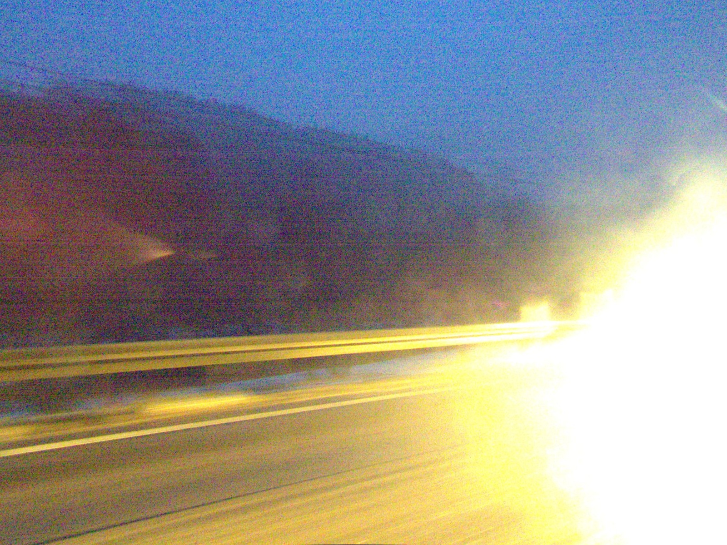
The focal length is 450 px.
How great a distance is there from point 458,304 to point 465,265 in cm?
779

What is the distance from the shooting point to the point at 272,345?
5631 mm

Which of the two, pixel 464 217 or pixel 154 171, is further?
pixel 464 217

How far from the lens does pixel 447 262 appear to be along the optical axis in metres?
54.2

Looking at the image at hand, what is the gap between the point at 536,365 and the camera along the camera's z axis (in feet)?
25.9

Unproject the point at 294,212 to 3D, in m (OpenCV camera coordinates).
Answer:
(-5.70, -4.78, 37.05)

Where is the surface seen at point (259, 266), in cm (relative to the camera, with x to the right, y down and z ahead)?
(-911, -47, 3906)

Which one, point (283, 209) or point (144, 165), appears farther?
point (283, 209)

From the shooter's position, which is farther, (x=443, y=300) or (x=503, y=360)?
(x=443, y=300)

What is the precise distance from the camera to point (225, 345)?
5.31 metres

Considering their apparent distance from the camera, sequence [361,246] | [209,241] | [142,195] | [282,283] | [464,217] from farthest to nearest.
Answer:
[464,217]
[361,246]
[282,283]
[209,241]
[142,195]

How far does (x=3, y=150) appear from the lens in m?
24.8

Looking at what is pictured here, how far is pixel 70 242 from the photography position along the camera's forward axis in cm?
2146

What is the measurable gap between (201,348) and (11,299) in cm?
2533

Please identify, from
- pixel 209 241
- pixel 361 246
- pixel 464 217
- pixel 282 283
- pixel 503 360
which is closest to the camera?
pixel 503 360

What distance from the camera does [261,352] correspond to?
550cm

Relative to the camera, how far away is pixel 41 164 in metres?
24.6

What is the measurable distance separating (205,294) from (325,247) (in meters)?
9.93

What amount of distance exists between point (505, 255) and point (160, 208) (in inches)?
1867

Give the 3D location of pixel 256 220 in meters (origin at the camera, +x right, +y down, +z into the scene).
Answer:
(-14.94, -6.98, 62.58)

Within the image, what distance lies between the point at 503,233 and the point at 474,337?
56.2 m

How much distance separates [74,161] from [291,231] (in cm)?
1677

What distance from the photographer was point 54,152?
2533cm
